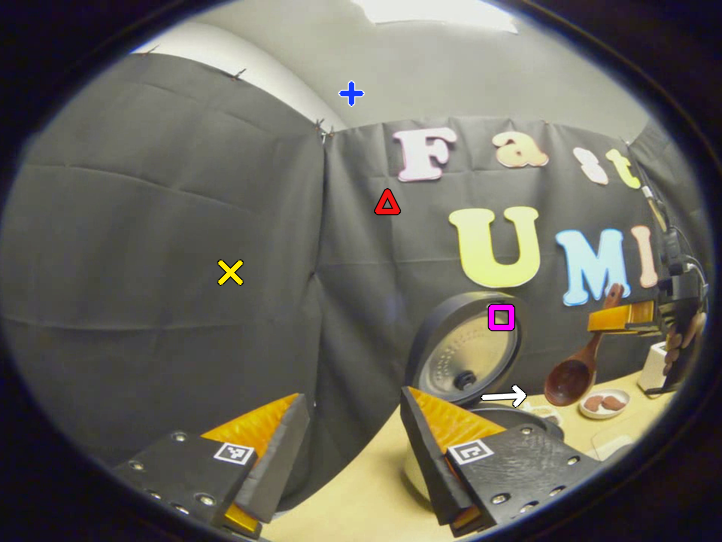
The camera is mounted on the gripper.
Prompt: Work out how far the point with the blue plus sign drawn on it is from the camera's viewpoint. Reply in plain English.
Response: It's roughly 208.5 cm from the lens.

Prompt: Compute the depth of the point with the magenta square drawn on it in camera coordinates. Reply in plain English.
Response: Around 34.8 cm.

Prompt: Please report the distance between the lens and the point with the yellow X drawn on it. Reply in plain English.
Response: Estimated at 63.2 cm.

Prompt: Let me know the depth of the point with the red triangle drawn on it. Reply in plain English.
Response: Roughly 95.9 cm.

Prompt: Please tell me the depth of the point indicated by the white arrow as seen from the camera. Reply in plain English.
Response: Its depth is about 64.6 cm.

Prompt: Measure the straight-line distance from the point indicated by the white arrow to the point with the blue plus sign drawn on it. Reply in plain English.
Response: I'd say 332.7 cm.

